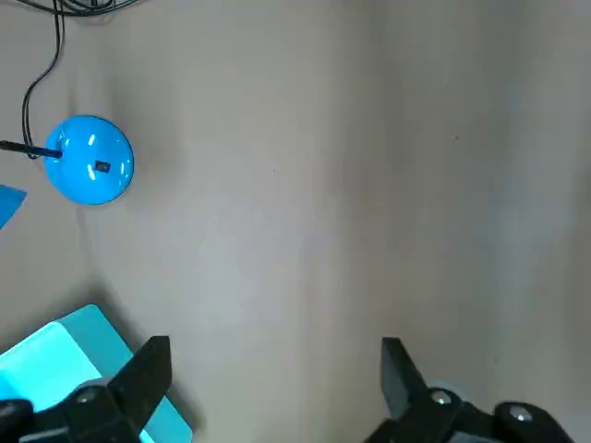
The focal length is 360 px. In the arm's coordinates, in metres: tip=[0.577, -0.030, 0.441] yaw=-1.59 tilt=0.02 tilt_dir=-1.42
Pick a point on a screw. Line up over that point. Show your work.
Screw: at (520, 413)
Where the gripper would land: (290, 224)
Gap right in the image ≈ 0.063 m
Gap up in the image ≈ 0.011 m (measured parallel to the ground, though from here the point appears below the landing spot)
Image right, in the arm's axes = (cos(yaw), sin(yaw)) = (cos(-1.59), sin(-1.59)) = (-0.019, -1.000)
Image up, in the arm's axes = (-sin(yaw), cos(yaw)) = (1.000, -0.019)
Move = gap right · image right + gap up · image up = 0.063 · (-0.019, -1.000) + 0.011 · (1.000, -0.019) = (0.010, -0.063) m
New position = tip + move = (0.577, -0.030) + (0.010, -0.063) = (0.587, -0.093) m
Distance to move = √(0.010² + (-0.063)²) = 0.064 m
Already lined up (within 0.02 m)? 0.064 ≥ 0.02, so no
